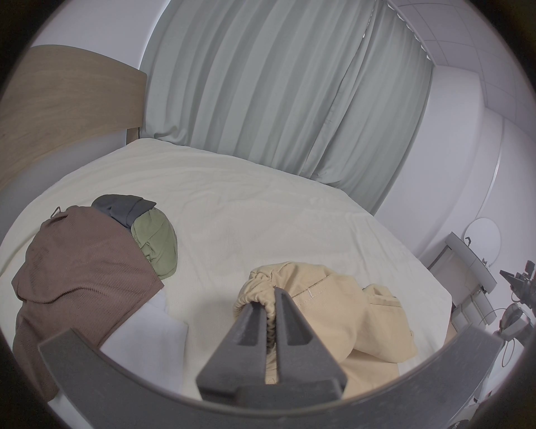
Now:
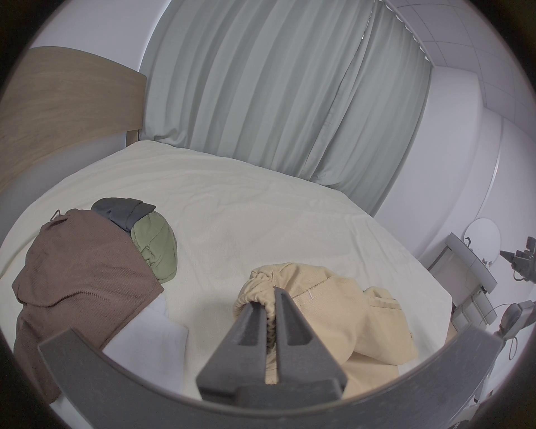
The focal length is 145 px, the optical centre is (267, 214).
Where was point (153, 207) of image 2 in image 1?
[154, 204]
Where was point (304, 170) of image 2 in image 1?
[304, 168]
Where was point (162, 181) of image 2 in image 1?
[162, 178]
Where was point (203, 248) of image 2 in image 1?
[203, 244]
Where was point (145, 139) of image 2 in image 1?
[146, 137]
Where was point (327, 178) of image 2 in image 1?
[328, 176]
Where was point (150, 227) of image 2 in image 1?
[150, 223]
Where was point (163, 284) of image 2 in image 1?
[163, 280]
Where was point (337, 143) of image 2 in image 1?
[338, 141]
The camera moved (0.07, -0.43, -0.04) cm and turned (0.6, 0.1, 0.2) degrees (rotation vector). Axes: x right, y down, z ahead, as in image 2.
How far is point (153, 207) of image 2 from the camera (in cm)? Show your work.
Match in image 1: (154, 204)
Lens distortion: too large to triangulate
Estimated depth: about 28.7 cm
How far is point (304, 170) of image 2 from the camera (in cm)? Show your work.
Match in image 1: (304, 168)
Lens distortion: small
Without the rotation = (304, 168) rotated by (-0.6, -0.1, -0.2) degrees = (303, 170)
Disparity in x = 303 - 304 = -1 px, too small to triangulate
Estimated depth: about 130.5 cm
